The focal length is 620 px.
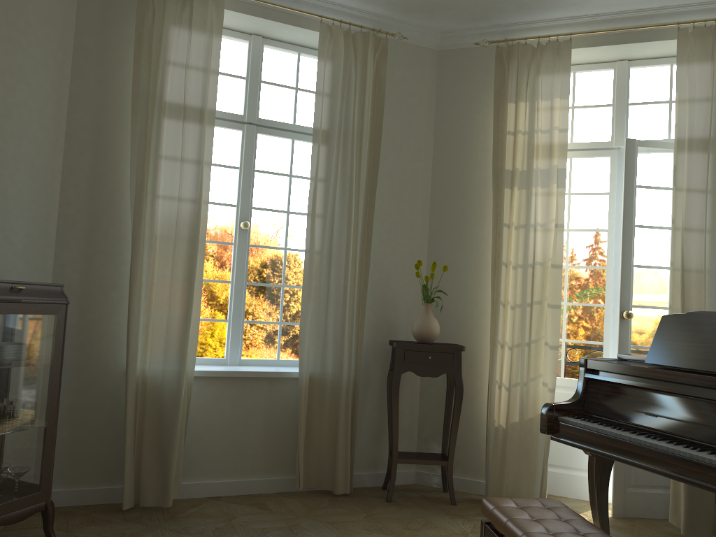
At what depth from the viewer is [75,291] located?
396cm

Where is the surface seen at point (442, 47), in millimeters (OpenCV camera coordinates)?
(687, -1800, 5060)

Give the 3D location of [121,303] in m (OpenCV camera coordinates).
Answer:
(-1.55, 0.23, 4.06)

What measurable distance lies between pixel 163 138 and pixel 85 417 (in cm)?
187

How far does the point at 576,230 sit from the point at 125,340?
3.43 m

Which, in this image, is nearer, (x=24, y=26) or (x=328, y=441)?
(x=24, y=26)

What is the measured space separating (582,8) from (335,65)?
72.2 inches

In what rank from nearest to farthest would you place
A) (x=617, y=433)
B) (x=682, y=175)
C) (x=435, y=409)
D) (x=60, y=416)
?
(x=617, y=433), (x=60, y=416), (x=682, y=175), (x=435, y=409)

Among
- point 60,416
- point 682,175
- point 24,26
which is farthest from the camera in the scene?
point 682,175

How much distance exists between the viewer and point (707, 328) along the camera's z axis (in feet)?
9.40

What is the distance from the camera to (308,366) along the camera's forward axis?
4.41 metres

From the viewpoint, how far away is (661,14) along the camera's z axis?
442cm

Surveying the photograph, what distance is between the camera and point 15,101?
3625 millimetres

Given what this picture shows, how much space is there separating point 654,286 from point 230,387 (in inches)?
123

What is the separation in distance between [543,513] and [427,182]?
300 centimetres

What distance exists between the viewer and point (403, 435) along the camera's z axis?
485 centimetres

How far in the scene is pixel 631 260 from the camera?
14.6 ft

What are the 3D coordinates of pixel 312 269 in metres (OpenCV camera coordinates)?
(-0.33, 0.01, 4.41)

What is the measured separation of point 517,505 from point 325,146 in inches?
111

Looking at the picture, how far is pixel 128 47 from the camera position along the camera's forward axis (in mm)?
4132

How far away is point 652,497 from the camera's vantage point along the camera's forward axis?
4364mm

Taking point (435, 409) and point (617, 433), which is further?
point (435, 409)

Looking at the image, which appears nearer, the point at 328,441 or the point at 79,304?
the point at 79,304
